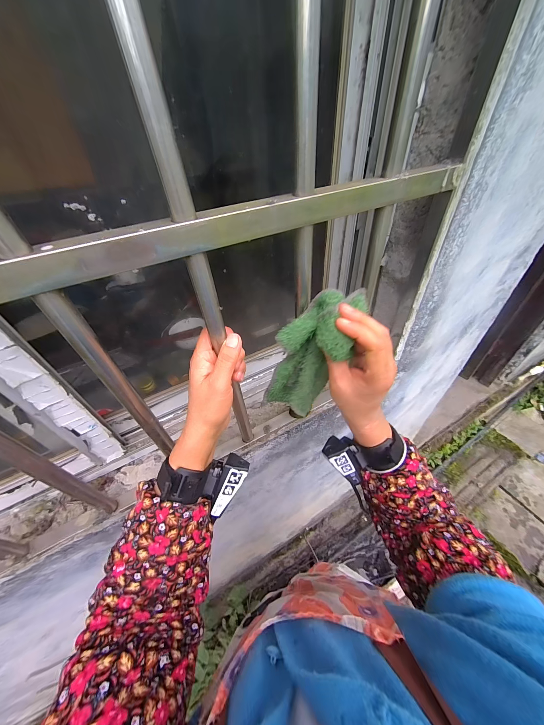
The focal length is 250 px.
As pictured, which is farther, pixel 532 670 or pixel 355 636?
pixel 355 636

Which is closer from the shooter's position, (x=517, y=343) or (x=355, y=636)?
(x=355, y=636)

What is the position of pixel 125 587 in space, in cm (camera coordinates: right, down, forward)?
(-14.0, 21.5, 23.7)

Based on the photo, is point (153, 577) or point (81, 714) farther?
point (153, 577)

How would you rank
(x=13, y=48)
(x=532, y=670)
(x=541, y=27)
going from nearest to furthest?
1. (x=532, y=670)
2. (x=541, y=27)
3. (x=13, y=48)

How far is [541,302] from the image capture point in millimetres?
1102

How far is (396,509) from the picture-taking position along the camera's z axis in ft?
1.034

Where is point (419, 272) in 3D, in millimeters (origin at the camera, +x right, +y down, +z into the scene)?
(222, -136, 376)

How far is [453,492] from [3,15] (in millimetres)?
1941

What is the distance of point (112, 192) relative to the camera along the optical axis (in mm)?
251

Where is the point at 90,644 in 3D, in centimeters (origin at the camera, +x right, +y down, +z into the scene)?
(-16.0, 24.8, 21.9)

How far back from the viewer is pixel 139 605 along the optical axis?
0.776 ft

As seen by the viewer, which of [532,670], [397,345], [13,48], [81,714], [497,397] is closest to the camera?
[532,670]

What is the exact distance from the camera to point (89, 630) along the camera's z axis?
227 mm

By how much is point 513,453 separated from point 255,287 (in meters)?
1.821

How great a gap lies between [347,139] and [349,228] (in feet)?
0.372

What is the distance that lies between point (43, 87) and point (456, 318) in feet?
2.475

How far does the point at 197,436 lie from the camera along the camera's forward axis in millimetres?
261

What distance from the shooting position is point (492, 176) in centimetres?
31.7

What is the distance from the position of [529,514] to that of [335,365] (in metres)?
1.754

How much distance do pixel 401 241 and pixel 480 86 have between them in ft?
0.586

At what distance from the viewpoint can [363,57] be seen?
27.9cm

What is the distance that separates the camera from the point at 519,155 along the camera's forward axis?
0.320 m
